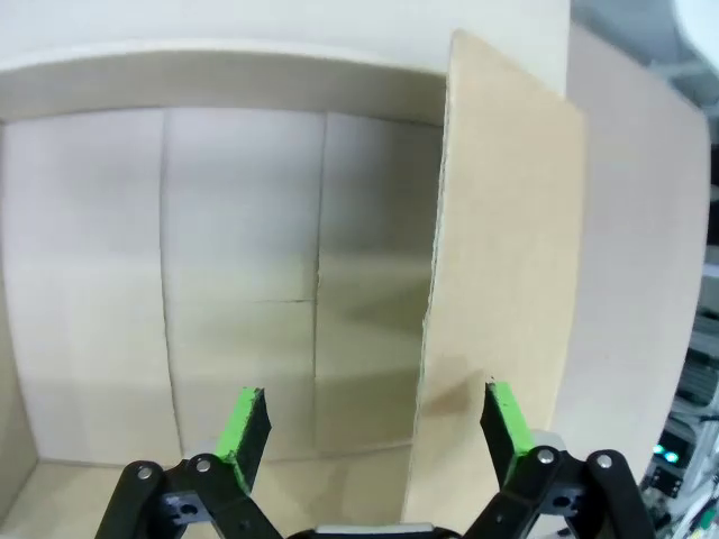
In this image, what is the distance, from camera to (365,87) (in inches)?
7.52

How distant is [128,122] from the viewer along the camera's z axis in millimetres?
212

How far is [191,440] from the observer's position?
257mm

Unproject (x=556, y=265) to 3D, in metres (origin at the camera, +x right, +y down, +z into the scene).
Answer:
(0.094, -0.007, 0.180)

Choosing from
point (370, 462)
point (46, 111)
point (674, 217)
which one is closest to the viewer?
point (46, 111)

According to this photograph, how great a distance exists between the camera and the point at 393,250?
0.277m

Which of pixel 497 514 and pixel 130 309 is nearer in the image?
pixel 497 514

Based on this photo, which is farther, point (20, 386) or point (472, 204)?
point (20, 386)

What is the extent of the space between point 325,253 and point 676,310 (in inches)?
18.20

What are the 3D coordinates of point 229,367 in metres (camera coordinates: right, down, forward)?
(-0.087, 0.059, 0.258)

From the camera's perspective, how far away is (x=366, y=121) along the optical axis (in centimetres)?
25.6

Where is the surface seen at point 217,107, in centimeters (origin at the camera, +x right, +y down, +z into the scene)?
(-8.9, -10.7, 22.6)

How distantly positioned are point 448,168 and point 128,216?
0.652 ft

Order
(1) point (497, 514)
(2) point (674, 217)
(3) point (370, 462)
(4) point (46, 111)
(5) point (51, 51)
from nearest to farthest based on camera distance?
(1) point (497, 514) < (5) point (51, 51) < (4) point (46, 111) < (3) point (370, 462) < (2) point (674, 217)

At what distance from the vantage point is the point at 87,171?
0.685 ft

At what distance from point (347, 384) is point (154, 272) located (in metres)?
0.153

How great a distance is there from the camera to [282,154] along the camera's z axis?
24.5 centimetres

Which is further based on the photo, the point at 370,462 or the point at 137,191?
the point at 370,462

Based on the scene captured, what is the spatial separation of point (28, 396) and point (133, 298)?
0.122 meters

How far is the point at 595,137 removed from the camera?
32.1 centimetres

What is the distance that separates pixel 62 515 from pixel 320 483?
182 millimetres

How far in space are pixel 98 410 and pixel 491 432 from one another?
25.6 centimetres

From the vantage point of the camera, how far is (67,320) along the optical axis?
219 mm
